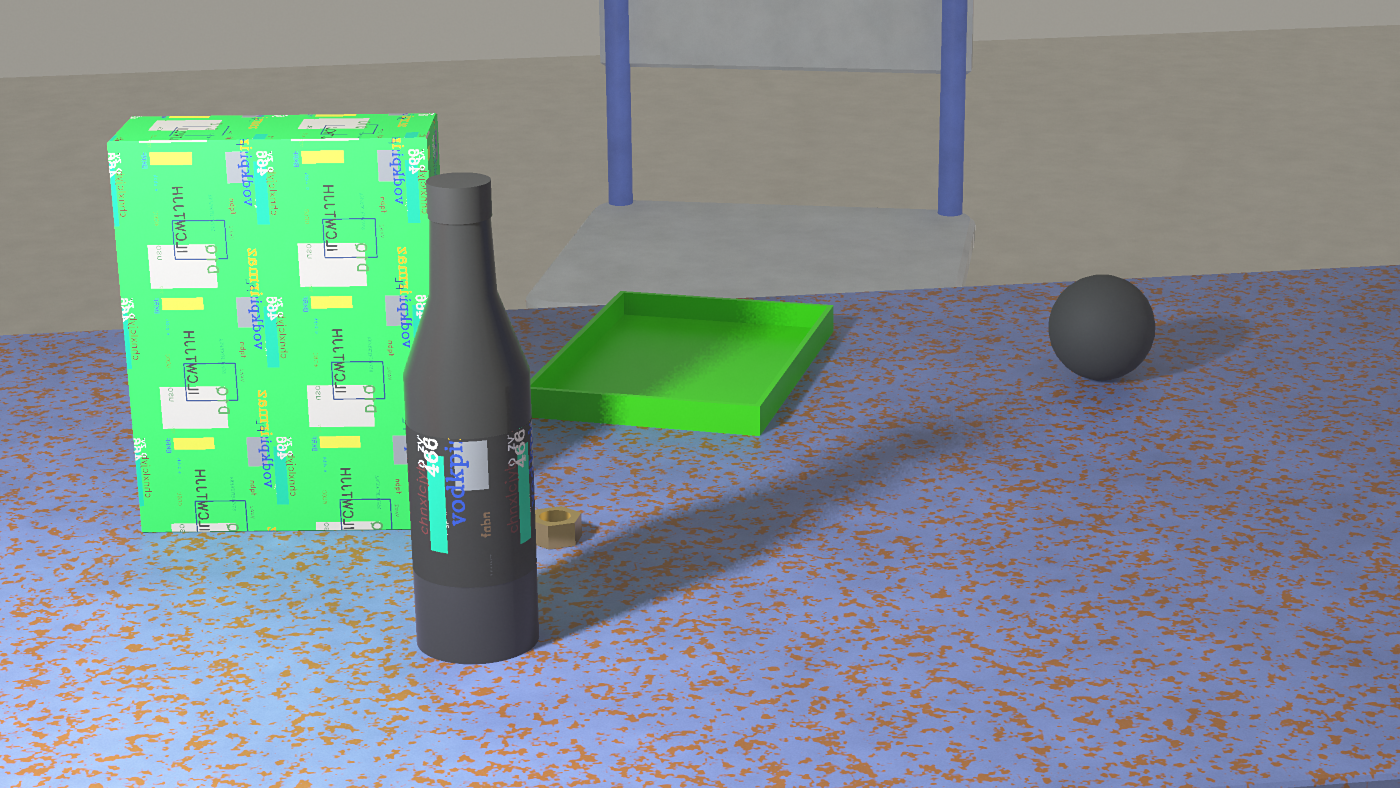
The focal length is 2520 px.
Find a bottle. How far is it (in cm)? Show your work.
Location: (469, 445)
Edges: (458, 172), (477, 663)
Apparent span = √((477 − 458)² + (663 − 172)²) = 491 px
True span ≈ 23.6 cm
Depth = focal length × true span / apparent span = 2520 × 23.6 / 491 = 121.1 cm
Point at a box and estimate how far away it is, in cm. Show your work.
Location: (271, 314)
Edges: (273, 115), (277, 530)
Apparent span = √((277 − 273)² + (530 − 115)²) = 415 px
True span ≈ 22.4 cm
Depth = focal length × true span / apparent span = 2520 × 22.4 / 415 = 136.0 cm
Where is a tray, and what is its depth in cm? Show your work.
Location: (683, 363)
Edges: (556, 354), (804, 371)
Apparent span = √((804 − 556)² + (371 − 354)²) = 249 px
True span ≈ 15.8 cm
Depth = focal length × true span / apparent span = 2520 × 15.8 / 249 = 159.9 cm
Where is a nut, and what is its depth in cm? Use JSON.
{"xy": [557, 527], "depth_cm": 134.0}
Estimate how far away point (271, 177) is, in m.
1.31
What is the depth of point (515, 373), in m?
1.18
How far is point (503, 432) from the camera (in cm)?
117.7
